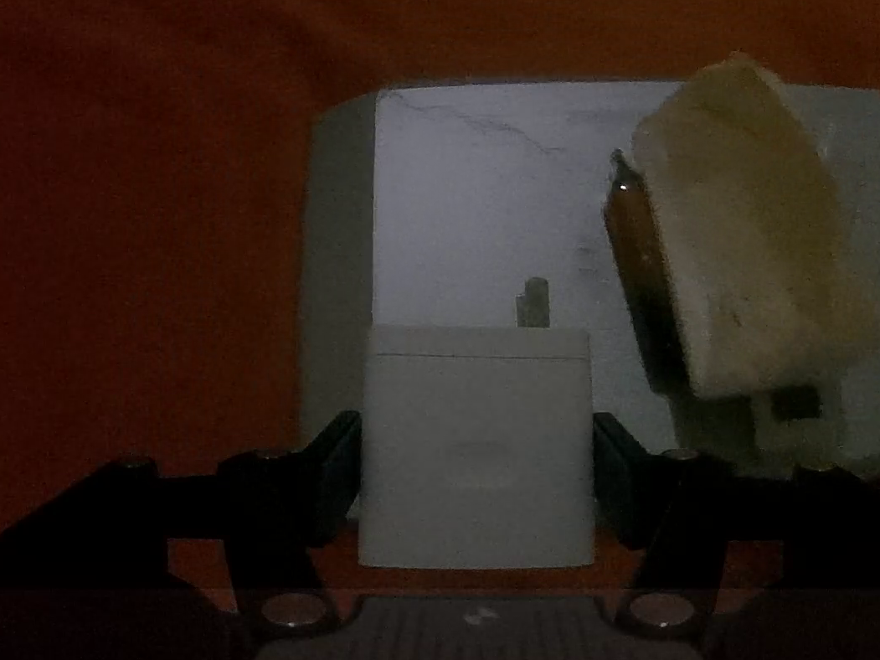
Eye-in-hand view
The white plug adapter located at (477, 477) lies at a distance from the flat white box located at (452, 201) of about 211 mm.
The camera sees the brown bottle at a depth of 298 mm.
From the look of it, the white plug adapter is 125 mm from the camera.
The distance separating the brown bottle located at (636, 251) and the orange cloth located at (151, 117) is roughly 304 mm.
